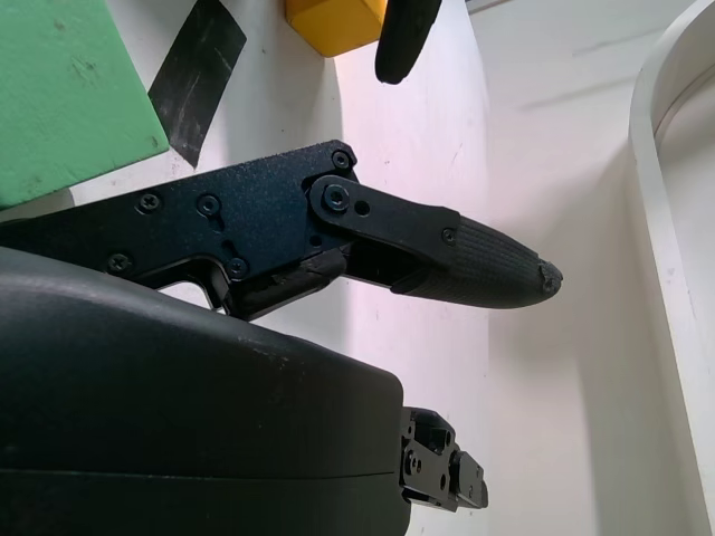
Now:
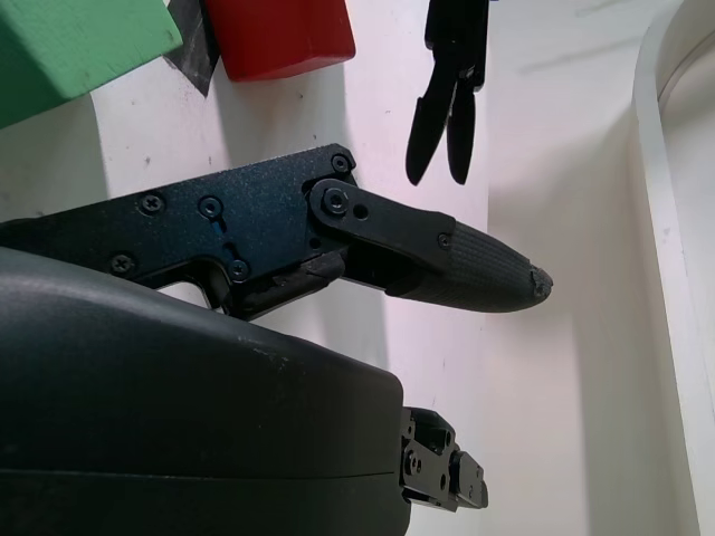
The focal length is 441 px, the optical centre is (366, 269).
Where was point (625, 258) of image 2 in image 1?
[628, 296]
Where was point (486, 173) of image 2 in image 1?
[486, 212]
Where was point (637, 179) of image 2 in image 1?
[638, 217]
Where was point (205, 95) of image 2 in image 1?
[194, 164]
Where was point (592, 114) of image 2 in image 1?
[590, 151]
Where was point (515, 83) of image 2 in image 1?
[513, 119]
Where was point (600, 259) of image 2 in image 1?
[603, 297]
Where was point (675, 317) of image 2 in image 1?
[683, 361]
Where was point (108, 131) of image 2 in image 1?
hidden
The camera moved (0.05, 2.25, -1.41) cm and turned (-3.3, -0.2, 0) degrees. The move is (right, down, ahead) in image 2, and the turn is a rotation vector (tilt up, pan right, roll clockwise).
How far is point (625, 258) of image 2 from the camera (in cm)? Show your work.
Match in image 1: (628, 296)
Lens distortion: small
Without the rotation = (628, 296) rotated by (3.3, 0.2, 0) degrees = (630, 271)
Shift in y = 271 - 258 = 13 px
Pixels from centre = 271 - 269 = 2 px
Depth = (focal length × move down - pixels from centre × move ahead) / shift = (441 × 2.25 - 2 × (-1.41)) / 13 = (992.25 - (-2.82)) / 13 = 995.07 / 13 = 76.5 cm
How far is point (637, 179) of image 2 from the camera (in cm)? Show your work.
Match in image 1: (638, 217)
Lens distortion: small
Without the rotation = (638, 217) rotated by (3.3, 0.2, 0) degrees = (642, 191)
Shift in y = 191 - 179 = 12 px
Pixels from centre = 191 - 269 = -78 px
Depth = (focal length × move down - pixels from centre × move ahead) / shift = (441 × 2.25 - (-78) × (-1.41)) / 12 = (992.25 - 109.98) / 12 = 882.27 / 12 = 73.5 cm
